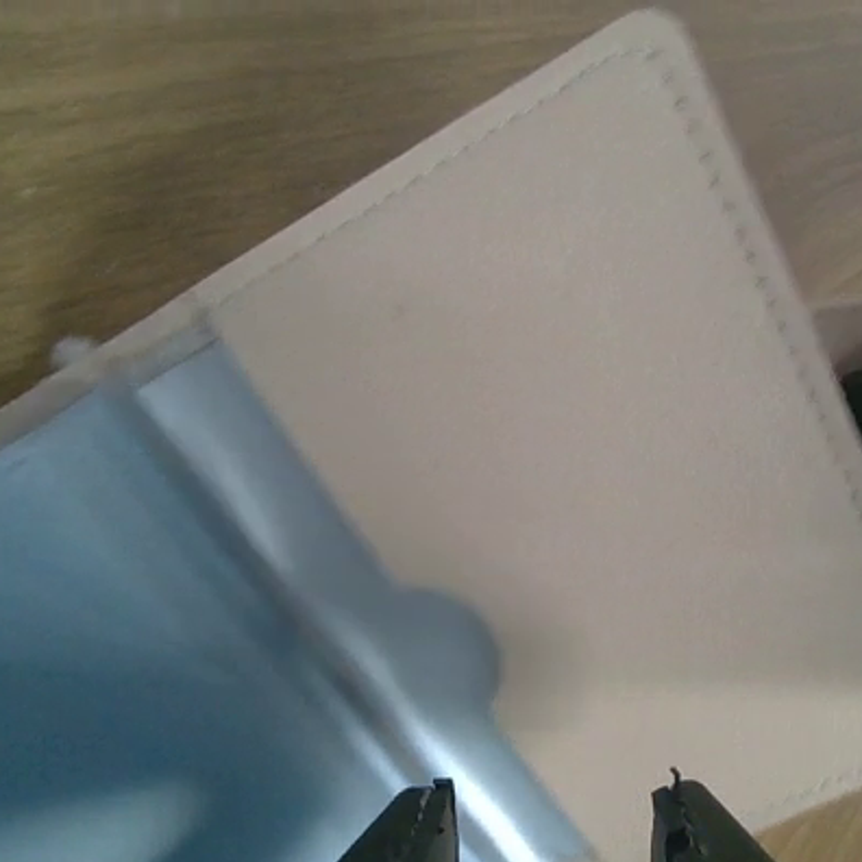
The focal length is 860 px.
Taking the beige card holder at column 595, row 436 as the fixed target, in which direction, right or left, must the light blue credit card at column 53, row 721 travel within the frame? right
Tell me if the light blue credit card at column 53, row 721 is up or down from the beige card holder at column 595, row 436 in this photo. down
